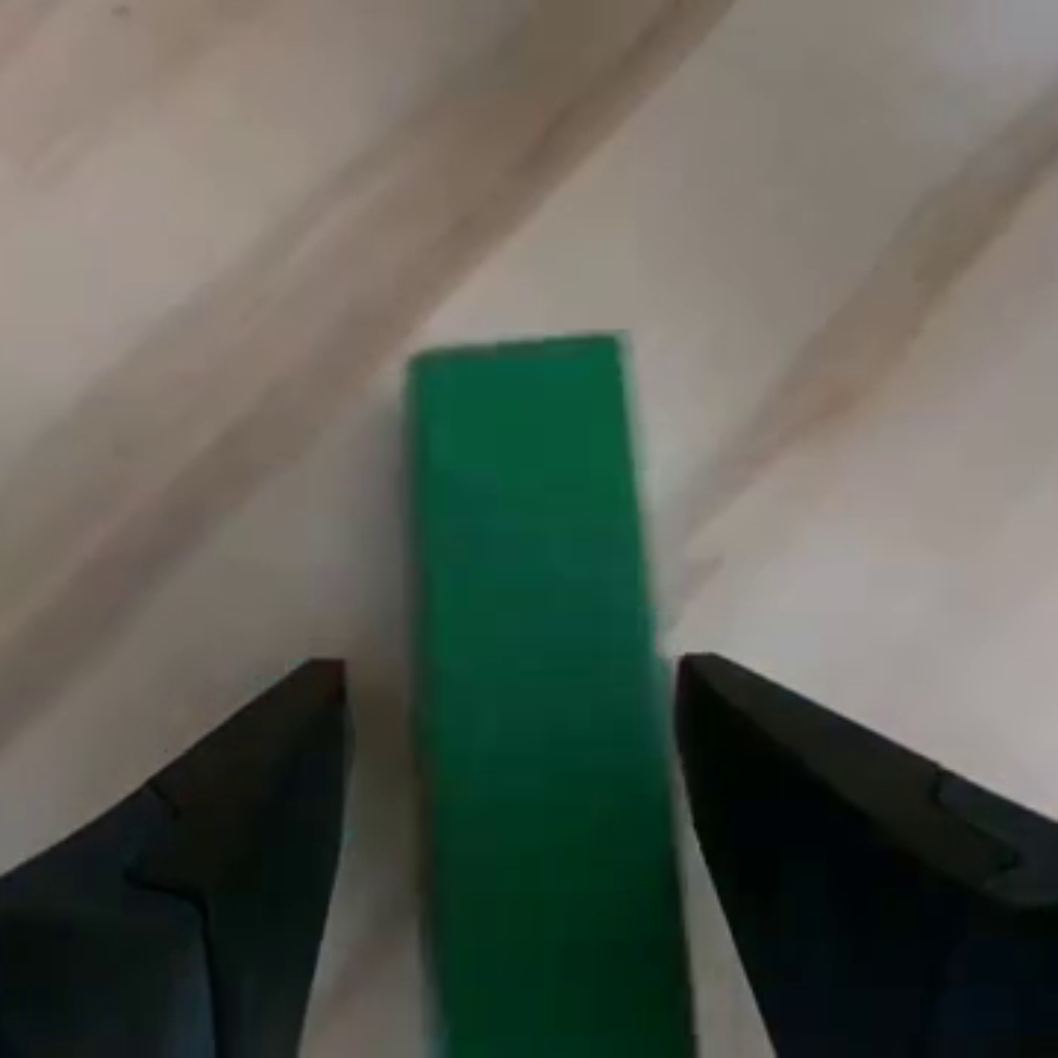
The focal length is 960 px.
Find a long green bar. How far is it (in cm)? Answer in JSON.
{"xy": [556, 915], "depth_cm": 8.7}
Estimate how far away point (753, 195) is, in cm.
12.0
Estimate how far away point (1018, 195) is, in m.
0.123
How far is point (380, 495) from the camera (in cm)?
11.0
